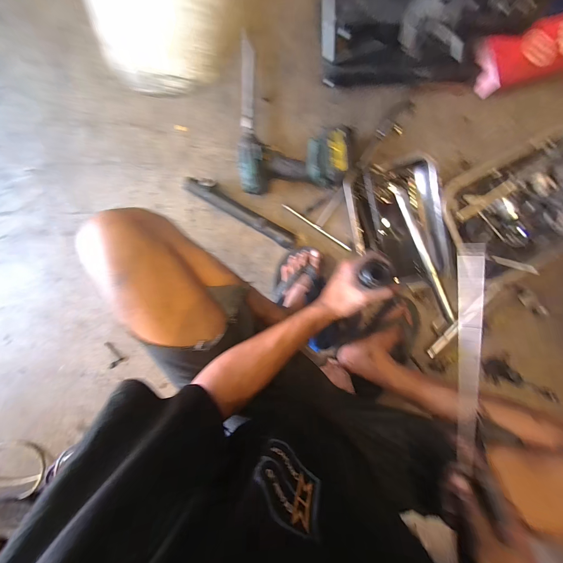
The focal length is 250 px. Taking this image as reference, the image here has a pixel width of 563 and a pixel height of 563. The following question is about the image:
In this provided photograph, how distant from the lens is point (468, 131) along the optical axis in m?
0.67

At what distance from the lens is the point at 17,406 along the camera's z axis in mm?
699

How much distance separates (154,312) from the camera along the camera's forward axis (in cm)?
32.6

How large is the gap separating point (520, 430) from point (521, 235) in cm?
46.5

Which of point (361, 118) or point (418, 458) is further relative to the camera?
point (361, 118)

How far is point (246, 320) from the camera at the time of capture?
399mm

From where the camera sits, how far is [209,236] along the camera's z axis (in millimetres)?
644

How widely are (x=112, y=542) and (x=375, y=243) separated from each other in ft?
2.07

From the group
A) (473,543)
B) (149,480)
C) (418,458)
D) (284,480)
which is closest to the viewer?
(149,480)

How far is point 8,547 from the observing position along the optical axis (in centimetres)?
14.1

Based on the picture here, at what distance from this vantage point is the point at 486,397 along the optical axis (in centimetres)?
45.1

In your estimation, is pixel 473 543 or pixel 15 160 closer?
pixel 473 543

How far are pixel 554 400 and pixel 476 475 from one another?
439 mm

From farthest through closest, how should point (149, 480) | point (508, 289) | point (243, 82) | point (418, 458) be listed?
point (508, 289)
point (243, 82)
point (418, 458)
point (149, 480)

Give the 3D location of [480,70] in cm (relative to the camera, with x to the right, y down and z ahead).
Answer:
(48.6, -51.3, 60.0)

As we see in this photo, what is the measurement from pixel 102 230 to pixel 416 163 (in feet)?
2.19

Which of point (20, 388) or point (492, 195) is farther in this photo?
point (20, 388)

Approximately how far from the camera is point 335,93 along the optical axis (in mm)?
605

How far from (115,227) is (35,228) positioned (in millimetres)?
581

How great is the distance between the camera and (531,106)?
62.0 cm

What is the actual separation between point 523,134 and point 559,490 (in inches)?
28.61

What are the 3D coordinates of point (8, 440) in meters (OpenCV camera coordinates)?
(-0.783, 0.455, 0.706)

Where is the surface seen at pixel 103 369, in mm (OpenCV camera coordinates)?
(-499, 248, 692)
